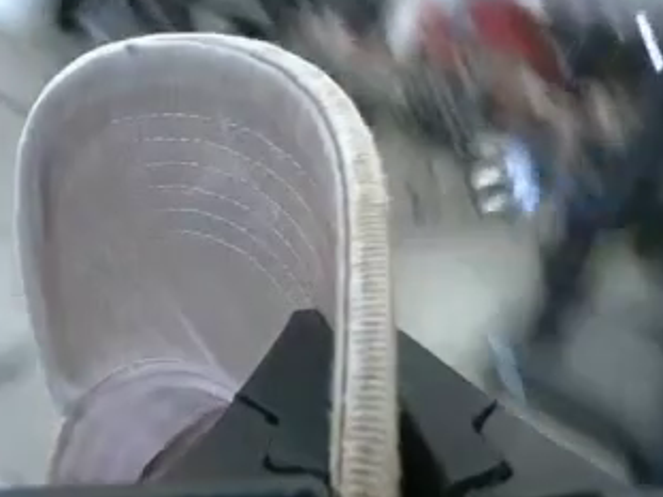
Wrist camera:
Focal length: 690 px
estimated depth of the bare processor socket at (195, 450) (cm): Not in view
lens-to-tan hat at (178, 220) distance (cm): 15.8
